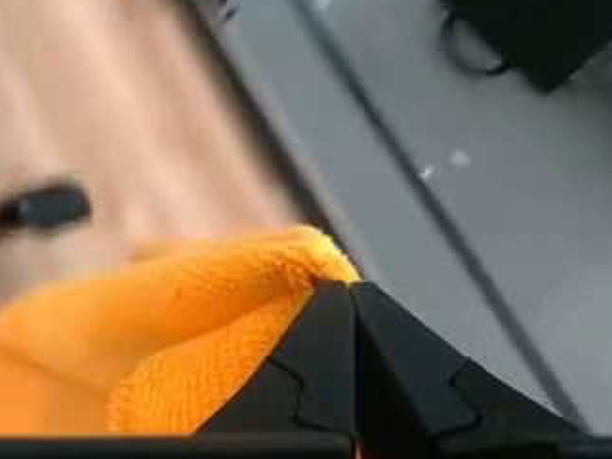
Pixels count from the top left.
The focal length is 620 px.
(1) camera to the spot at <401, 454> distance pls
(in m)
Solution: 0.074m
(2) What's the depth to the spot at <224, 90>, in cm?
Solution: 61.0cm
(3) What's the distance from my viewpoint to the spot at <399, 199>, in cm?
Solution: 187.6cm
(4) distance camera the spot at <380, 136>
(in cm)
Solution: 196.0cm
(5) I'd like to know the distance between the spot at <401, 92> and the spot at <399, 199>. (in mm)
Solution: 435mm
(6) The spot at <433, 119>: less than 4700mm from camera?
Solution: Yes
